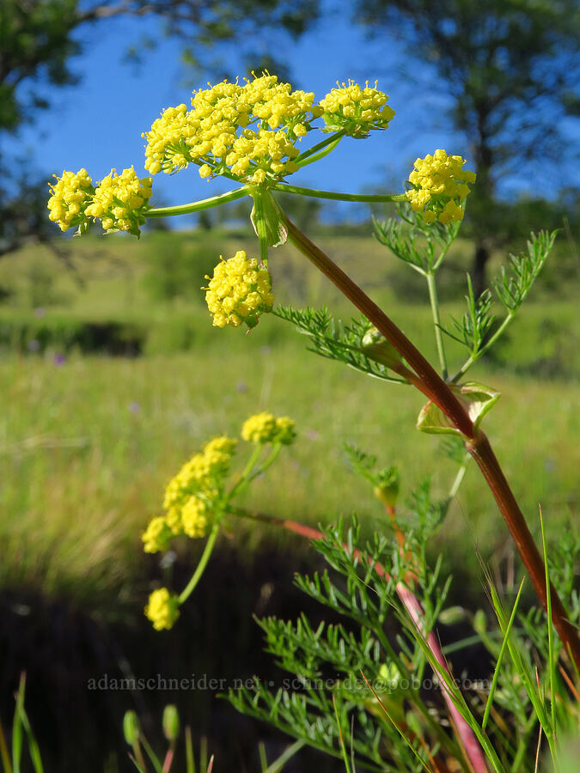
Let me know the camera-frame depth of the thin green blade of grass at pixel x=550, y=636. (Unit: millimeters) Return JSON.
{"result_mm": 142}
